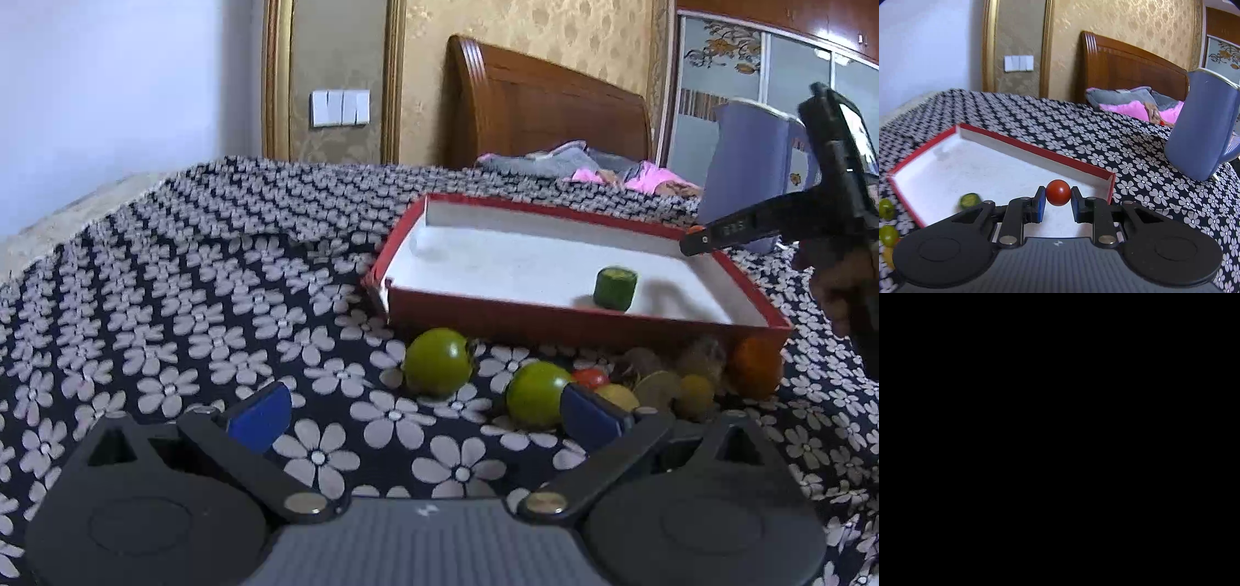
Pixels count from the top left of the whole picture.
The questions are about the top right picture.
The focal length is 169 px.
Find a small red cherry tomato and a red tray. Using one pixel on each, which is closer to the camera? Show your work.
Small red cherry tomato: at (1058, 193), depth ≈ 12.7 cm
Red tray: at (1036, 149), depth ≈ 25.8 cm
Comparison: 12.7 < 25.8
Answer: small red cherry tomato
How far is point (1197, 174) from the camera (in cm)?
27.1
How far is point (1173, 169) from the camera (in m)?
0.298
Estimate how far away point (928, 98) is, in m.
0.570
